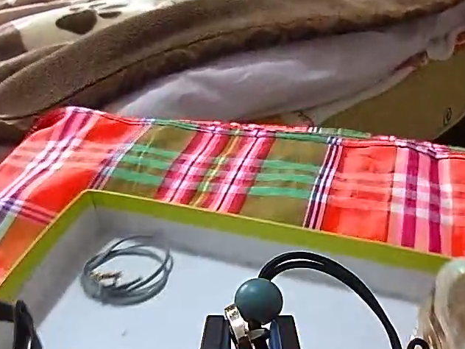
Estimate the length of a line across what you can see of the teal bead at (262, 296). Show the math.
Real size ≈ 1.2 cm
Opposite edges: (243, 316), (275, 284)
Size in pixels = √((275 − 243)² + (316 − 284)²) = 45 px
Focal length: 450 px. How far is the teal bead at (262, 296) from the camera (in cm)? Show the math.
Depth = focal length × real size / size in pixels = 450 × 1.2 / 45 = 12.0 cm
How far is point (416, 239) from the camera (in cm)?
25.6
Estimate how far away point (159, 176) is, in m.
0.324
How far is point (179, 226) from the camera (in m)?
0.260
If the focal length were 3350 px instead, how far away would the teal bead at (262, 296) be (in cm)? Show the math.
Depth = focal length × real size / size in pixels = 3350 × 1.2 / 45 = 89.3 cm
